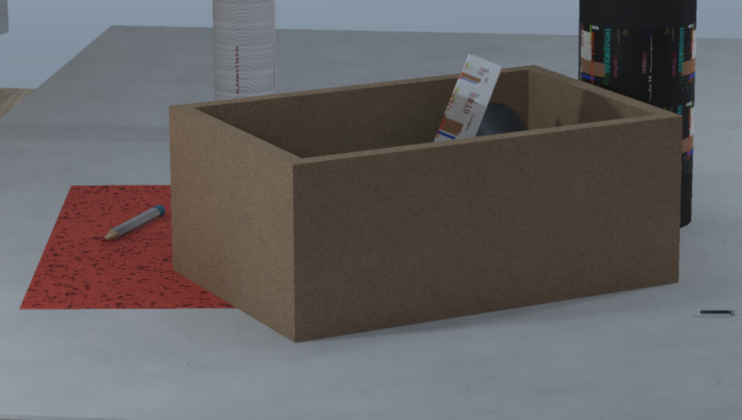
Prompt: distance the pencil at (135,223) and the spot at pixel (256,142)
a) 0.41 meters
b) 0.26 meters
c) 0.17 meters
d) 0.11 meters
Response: b) 0.26 meters

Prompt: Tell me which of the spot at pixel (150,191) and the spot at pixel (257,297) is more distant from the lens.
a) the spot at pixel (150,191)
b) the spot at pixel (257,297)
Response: a) the spot at pixel (150,191)

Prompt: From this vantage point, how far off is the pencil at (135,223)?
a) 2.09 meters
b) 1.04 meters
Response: a) 2.09 meters

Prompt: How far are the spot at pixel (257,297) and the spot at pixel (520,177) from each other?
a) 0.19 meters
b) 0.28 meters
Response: a) 0.19 meters

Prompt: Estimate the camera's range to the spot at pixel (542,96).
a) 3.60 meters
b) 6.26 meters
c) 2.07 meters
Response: c) 2.07 meters

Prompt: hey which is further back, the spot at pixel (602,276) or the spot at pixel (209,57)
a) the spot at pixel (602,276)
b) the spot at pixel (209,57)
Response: b) the spot at pixel (209,57)

